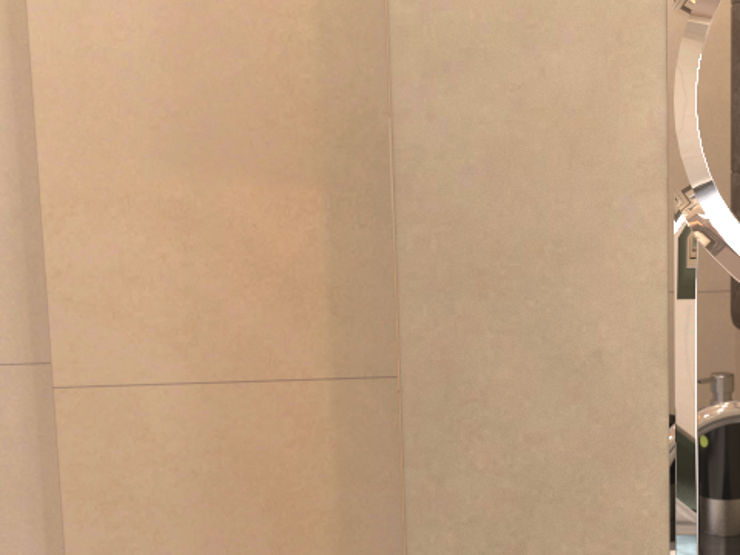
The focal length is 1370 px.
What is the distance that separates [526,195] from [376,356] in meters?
0.79

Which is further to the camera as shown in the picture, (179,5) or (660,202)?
(179,5)

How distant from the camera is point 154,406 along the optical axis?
4.79ft

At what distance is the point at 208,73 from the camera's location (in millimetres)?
1418

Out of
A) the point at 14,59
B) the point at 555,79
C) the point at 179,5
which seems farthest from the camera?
the point at 14,59

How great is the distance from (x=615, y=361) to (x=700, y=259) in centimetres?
6

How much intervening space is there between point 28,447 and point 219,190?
0.43 m

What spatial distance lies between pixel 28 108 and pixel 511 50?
3.37ft

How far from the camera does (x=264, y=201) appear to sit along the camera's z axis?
143 cm

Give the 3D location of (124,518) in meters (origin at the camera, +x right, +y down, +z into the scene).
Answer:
(-0.27, 0.26, 1.48)

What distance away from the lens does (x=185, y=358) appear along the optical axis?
1.46 metres

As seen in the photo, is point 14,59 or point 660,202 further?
point 14,59

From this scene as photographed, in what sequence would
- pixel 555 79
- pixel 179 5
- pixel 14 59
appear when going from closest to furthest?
pixel 555 79
pixel 179 5
pixel 14 59

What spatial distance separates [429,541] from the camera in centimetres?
69

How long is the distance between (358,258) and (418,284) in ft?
2.50

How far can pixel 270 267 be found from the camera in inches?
56.7

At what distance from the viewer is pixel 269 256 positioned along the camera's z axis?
1.44 meters

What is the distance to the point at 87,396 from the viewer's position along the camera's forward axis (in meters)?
1.46

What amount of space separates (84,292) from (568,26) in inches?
35.1

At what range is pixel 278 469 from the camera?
1468 millimetres

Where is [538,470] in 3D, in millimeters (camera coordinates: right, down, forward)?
(85, 97, 687)

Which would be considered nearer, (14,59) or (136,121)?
(136,121)

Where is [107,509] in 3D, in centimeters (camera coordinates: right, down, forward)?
(-29, 25, 148)
